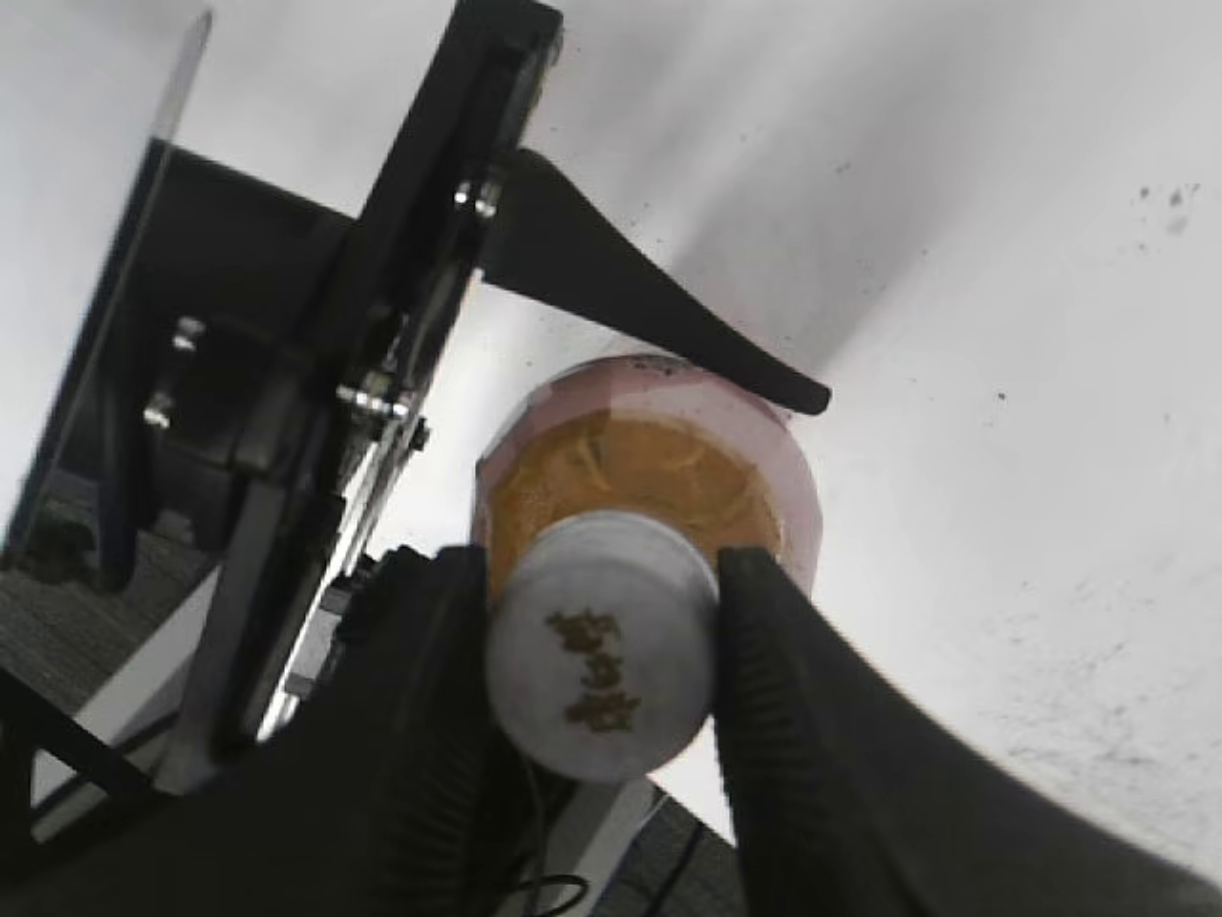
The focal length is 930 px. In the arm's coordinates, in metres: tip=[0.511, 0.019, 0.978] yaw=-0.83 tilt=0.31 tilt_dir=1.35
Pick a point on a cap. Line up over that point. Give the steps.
Cap: pixel (602, 640)
Spot straight below the gripper: (606, 619)
Gap right in the picture ≈ 0.001 m
Gap up in the picture ≈ 0.001 m
Picture right, in the arm's axes = (cos(yaw), sin(yaw)) = (cos(-0.83), sin(-0.83)) = (0.675, -0.738)
Picture up, in the arm's axes = (-sin(yaw), cos(yaw)) = (0.738, 0.675)
Move = gap right * picture right + gap up * picture up = 0.001 * (0.675, -0.738) + 0.001 * (0.738, 0.675) = (0.001, 0.000) m
Goal = tip + move = (0.511, 0.019) + (0.001, 0.000) = (0.512, 0.019) m
Distance to move = sqrt(0.001^2 + 0.000^2) = 0.001 m
Lined up before the move (within 0.02 m)? 0.001 < 0.02, so yes
